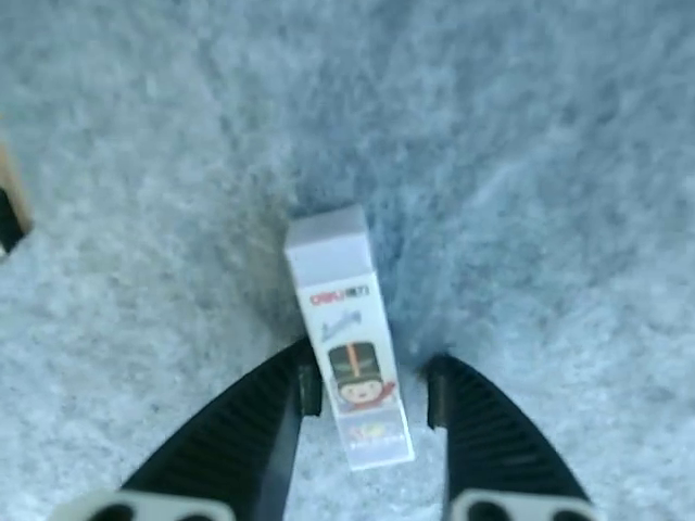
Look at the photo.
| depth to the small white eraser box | 4.0 inches |
